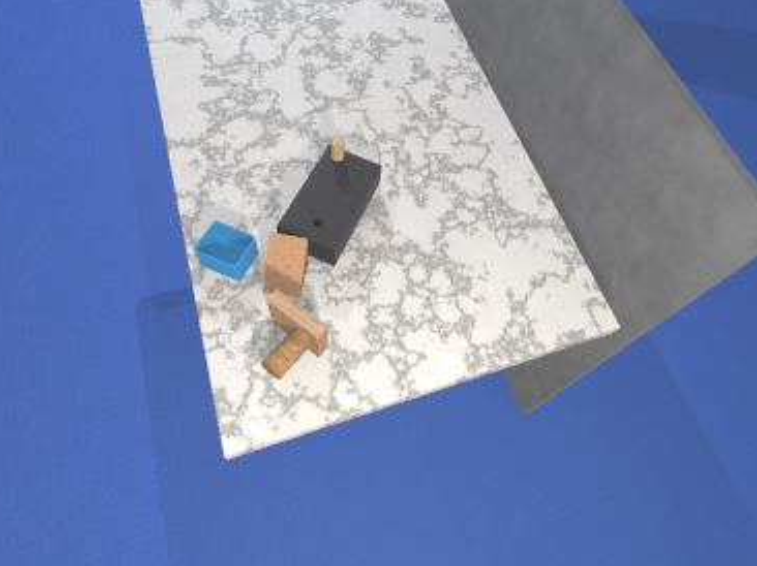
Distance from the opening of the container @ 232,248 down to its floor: 5 cm
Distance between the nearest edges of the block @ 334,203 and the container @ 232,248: 4 cm
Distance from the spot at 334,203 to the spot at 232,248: 18 cm
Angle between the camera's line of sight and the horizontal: 64°
